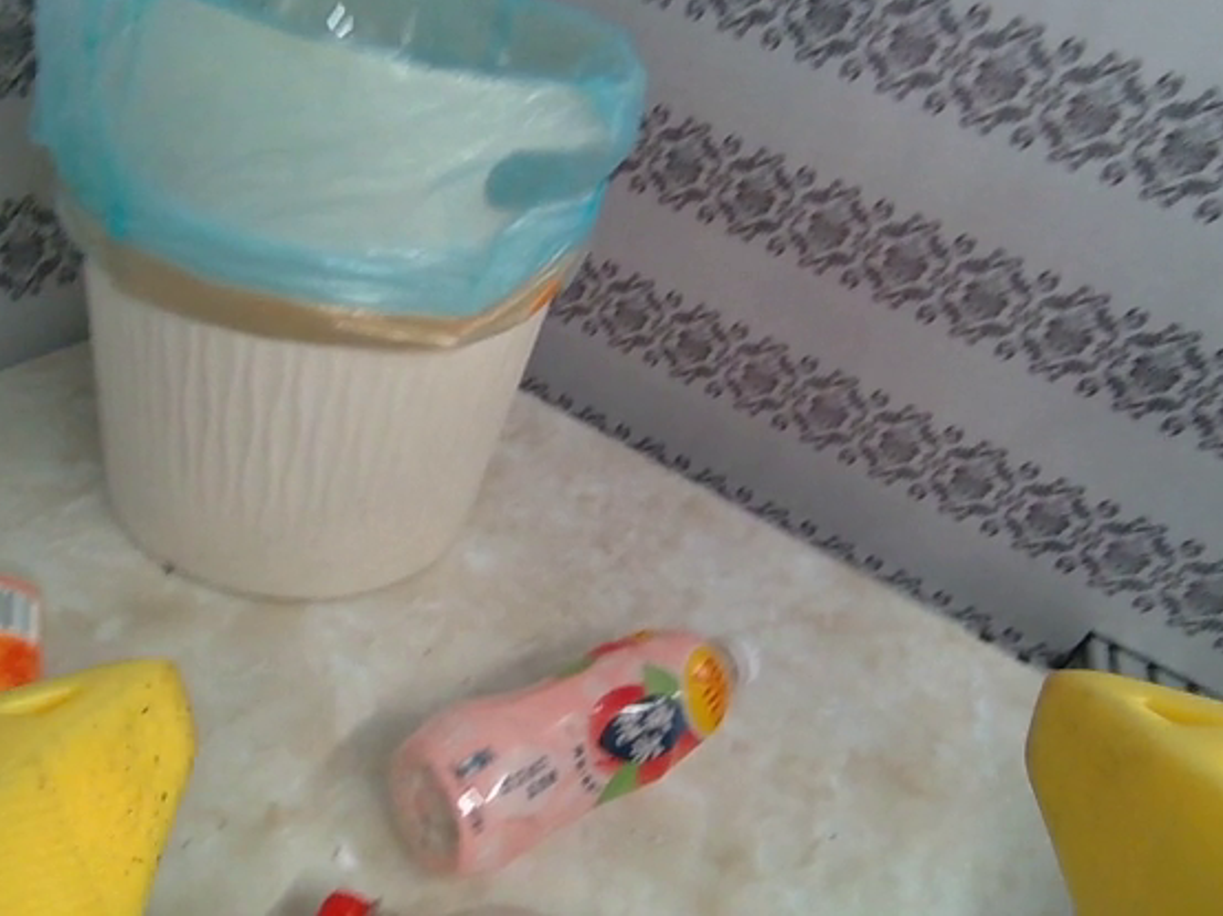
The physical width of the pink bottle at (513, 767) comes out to 62 mm.
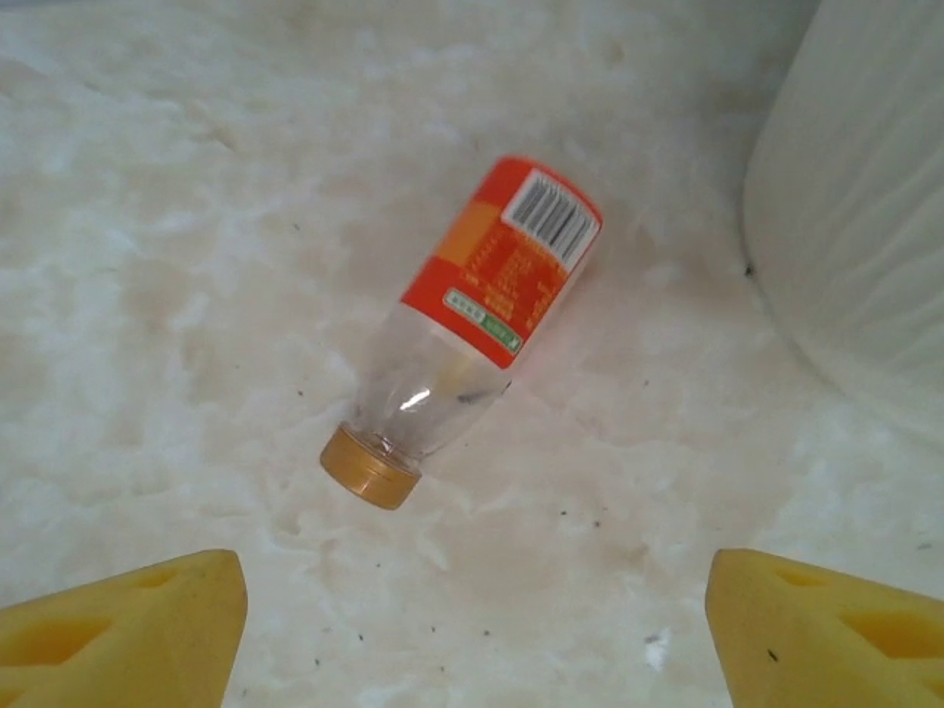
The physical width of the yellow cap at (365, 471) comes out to 19 mm.
